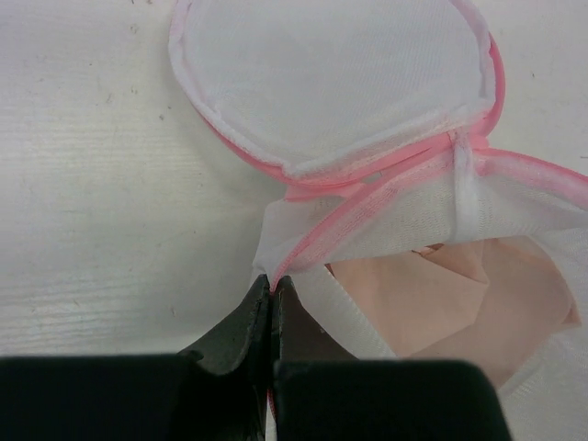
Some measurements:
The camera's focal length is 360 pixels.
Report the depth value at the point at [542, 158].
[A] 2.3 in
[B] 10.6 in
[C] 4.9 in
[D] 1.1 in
[B]

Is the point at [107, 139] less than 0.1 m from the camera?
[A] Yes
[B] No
[B]

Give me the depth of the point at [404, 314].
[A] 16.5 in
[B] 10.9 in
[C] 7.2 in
[C]

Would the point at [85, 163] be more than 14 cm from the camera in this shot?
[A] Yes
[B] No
[A]

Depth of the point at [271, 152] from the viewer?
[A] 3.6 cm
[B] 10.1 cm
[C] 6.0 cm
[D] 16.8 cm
[D]

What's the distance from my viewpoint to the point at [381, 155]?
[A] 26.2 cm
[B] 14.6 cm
[B]

